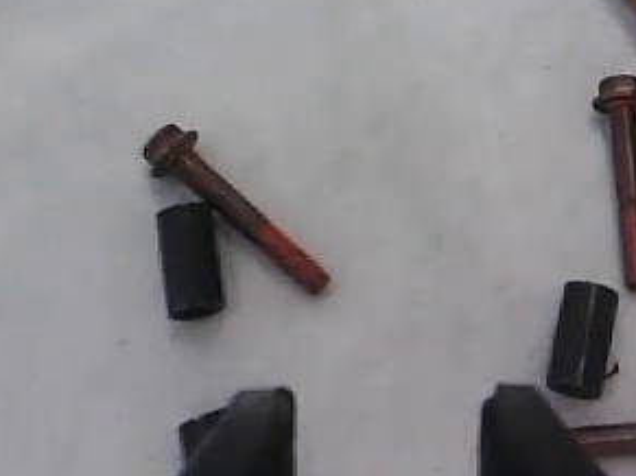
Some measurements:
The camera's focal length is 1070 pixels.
**Estimate how far from the lens pixel <409, 269> is.**
approx. 34.7 centimetres

**I want to know how far pixel <193, 267> is from the camera.**
approx. 33.1 centimetres

**I'd like the distance from the camera to pixel <258, 221>.**
approx. 34.2 centimetres

**How far is pixel <278, 350> from where the picture was taken?**
approx. 34.0 centimetres

**Please report the distance between the lens and pixel <189, 73>.**
approx. 36.1 centimetres

**Range to pixel <556, 319>?**
approx. 34.5 centimetres

**Range to pixel <418, 16>?**
approx. 36.9 centimetres

**How far apart, point to point, are pixel <409, 269> and pixel <418, 16>?**
approx. 9.2 centimetres

